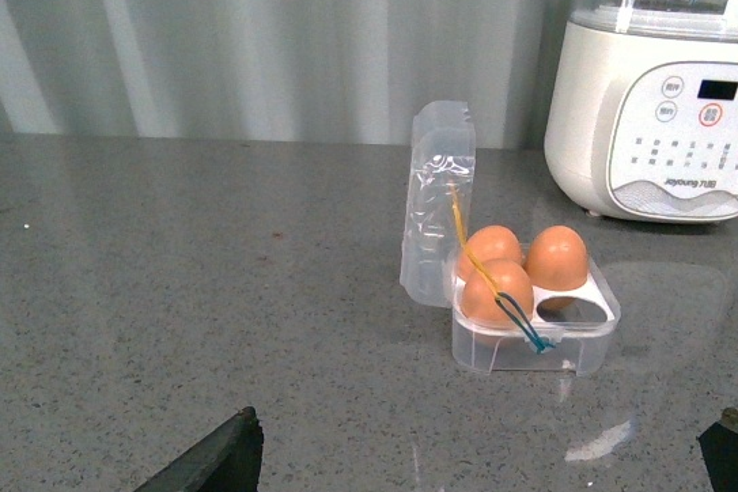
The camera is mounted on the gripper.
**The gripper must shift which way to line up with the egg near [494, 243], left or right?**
right

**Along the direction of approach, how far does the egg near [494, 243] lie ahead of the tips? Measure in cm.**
23.8 centimetres

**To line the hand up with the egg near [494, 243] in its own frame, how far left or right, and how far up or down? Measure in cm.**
2.9 centimetres to the right, 6.2 centimetres down

